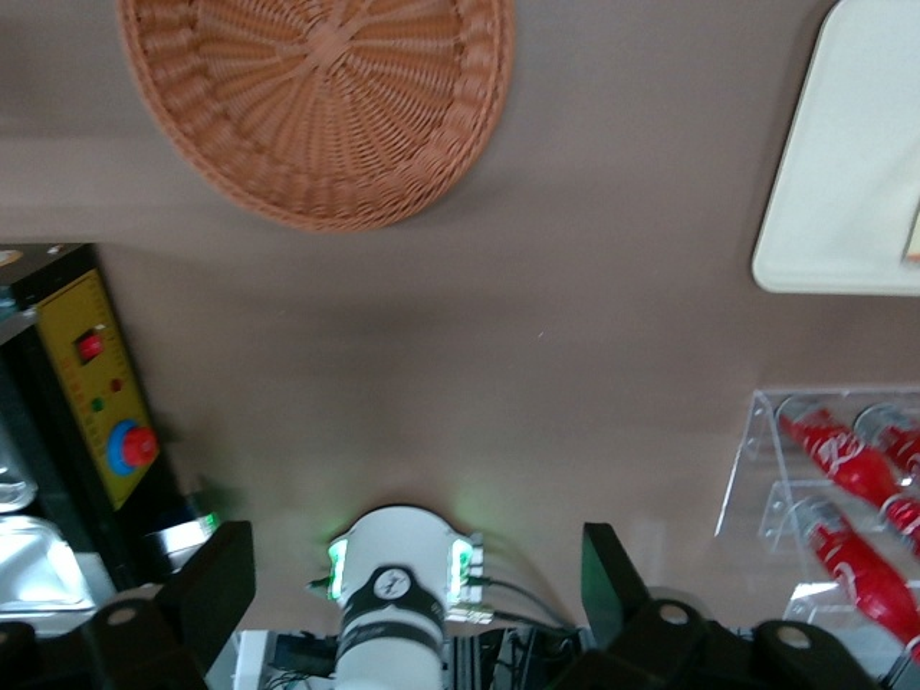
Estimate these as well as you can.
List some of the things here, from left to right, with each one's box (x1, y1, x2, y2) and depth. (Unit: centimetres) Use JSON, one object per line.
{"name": "silver metal container", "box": [0, 516, 95, 617], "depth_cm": 62.7}
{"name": "silver metal container", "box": [0, 418, 37, 513], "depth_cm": 54.6}
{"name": "round wicker basket", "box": [119, 0, 513, 231], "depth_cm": 48.5}
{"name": "clear acrylic rack", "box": [716, 388, 920, 676], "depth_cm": 70.2}
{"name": "white rectangular tray", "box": [753, 0, 920, 295], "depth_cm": 53.6}
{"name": "red soda bottle", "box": [794, 496, 920, 663], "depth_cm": 52.3}

